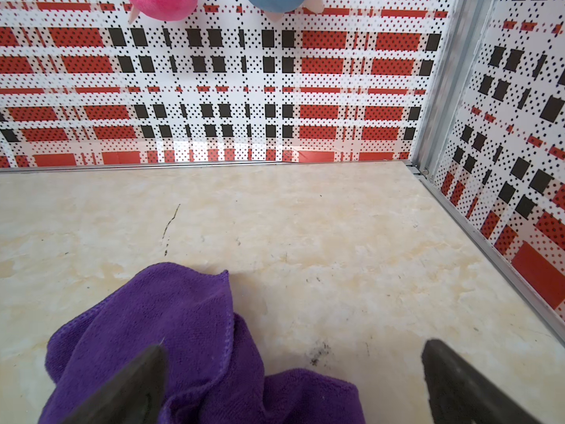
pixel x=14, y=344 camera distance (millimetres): 217
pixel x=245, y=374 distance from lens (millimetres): 161
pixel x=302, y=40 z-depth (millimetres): 410
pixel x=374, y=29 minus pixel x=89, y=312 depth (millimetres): 199
